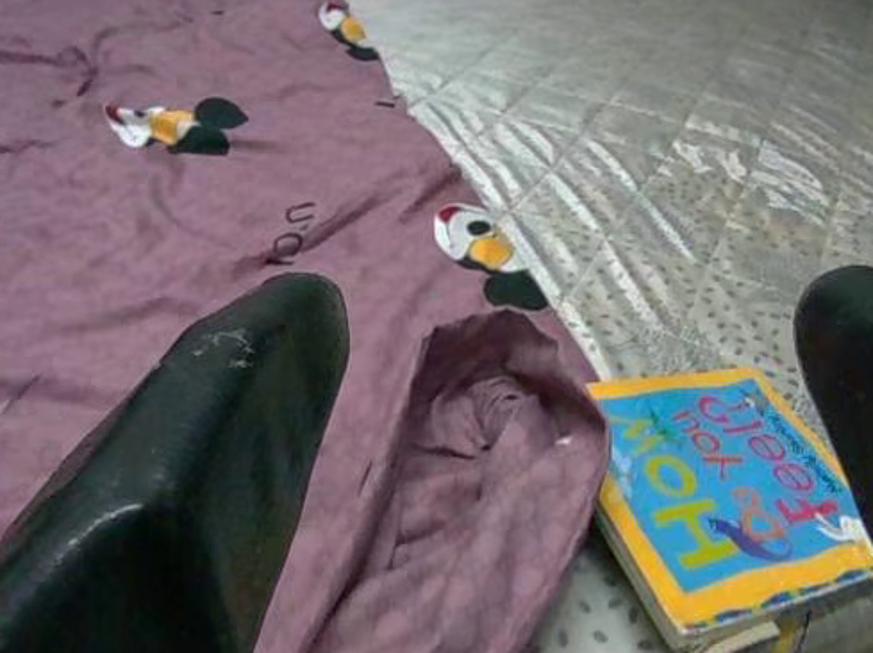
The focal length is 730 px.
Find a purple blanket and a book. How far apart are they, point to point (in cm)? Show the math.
Purple blanket: at (172, 141), depth ≈ 66.5 cm
Book: at (731, 525), depth ≈ 40.5 cm
Gap in the image plane ≈ 50.8 cm
Depth gap = 66.5 - 40.5 = 26.0 cm
Distance = √(gap in the image plane² + depth gap²) = √(50.8² + 26.0²) = 57.1 cm
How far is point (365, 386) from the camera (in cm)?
45.8
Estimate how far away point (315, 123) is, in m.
0.719
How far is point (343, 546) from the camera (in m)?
0.313
